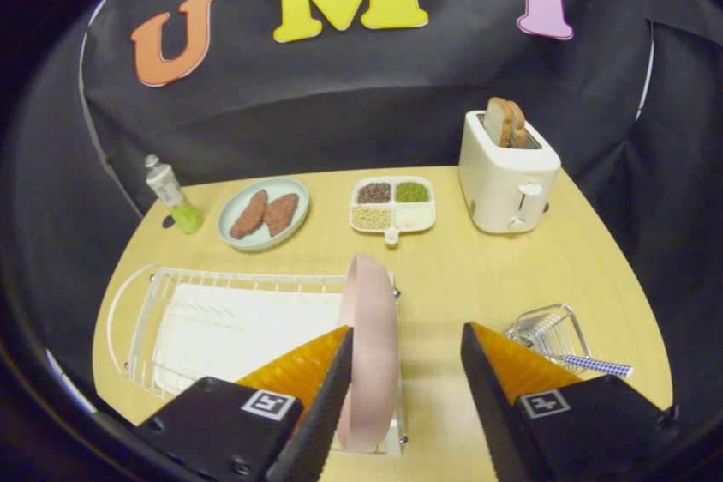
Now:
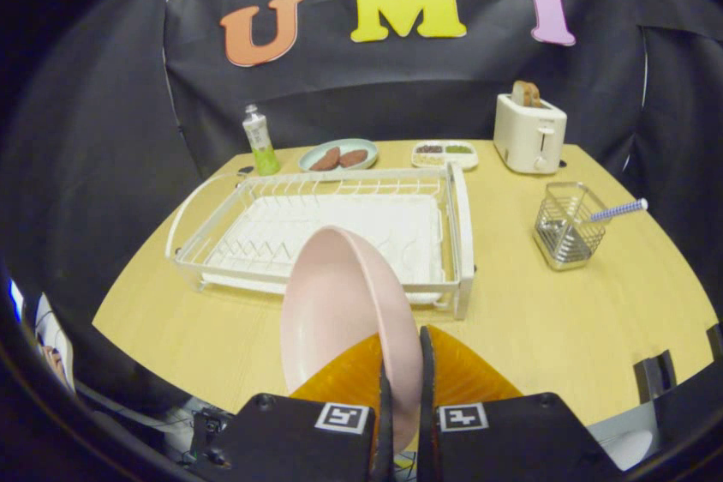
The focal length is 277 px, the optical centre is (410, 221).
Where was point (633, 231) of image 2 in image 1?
[613, 317]
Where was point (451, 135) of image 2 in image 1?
[405, 157]
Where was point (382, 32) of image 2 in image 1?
[314, 26]
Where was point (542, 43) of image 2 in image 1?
[530, 35]
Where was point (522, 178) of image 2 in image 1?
[490, 239]
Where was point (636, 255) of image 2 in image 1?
[608, 353]
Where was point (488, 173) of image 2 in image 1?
[447, 232]
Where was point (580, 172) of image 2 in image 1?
[562, 217]
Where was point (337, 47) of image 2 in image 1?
[258, 52]
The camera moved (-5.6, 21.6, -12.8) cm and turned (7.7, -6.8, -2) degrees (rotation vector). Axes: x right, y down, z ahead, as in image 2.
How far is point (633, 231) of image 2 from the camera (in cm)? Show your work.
In image 1: (613, 317)
Lens distortion: too large to triangulate
Estimated depth ~ 39.6 cm
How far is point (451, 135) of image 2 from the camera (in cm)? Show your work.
In image 1: (405, 157)
Lens distortion: too large to triangulate
Estimated depth ~ 83.9 cm
